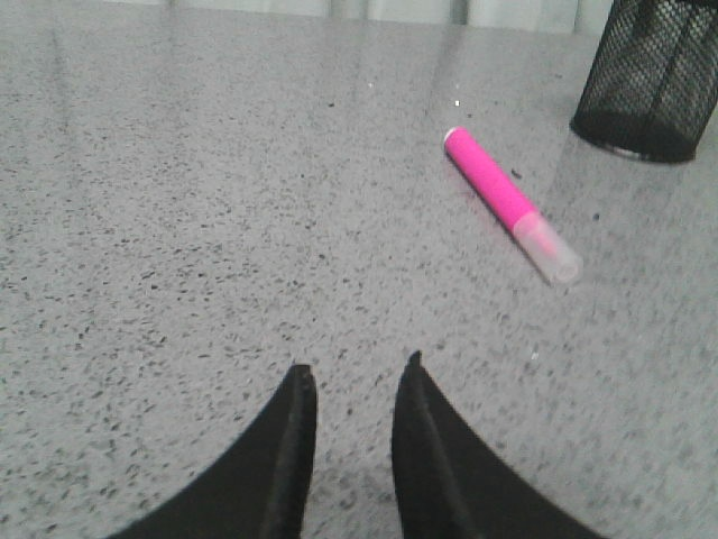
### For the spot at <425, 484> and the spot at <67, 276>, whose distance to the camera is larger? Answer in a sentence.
The farther one is the spot at <67, 276>.

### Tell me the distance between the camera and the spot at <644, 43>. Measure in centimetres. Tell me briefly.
32.3 centimetres or so.

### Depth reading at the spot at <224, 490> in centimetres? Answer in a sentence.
It's about 6.9 centimetres away.

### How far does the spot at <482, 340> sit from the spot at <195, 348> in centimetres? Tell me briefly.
Best guess: 10.1 centimetres.

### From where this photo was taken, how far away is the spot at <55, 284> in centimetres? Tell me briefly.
20.0 centimetres, roughly.

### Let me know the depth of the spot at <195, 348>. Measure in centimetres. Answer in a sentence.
The camera is 18.3 centimetres from the spot at <195, 348>.

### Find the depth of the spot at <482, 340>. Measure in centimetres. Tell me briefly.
Depth: 20.2 centimetres.

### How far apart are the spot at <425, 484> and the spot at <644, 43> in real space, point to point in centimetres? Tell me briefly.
Around 31.7 centimetres.

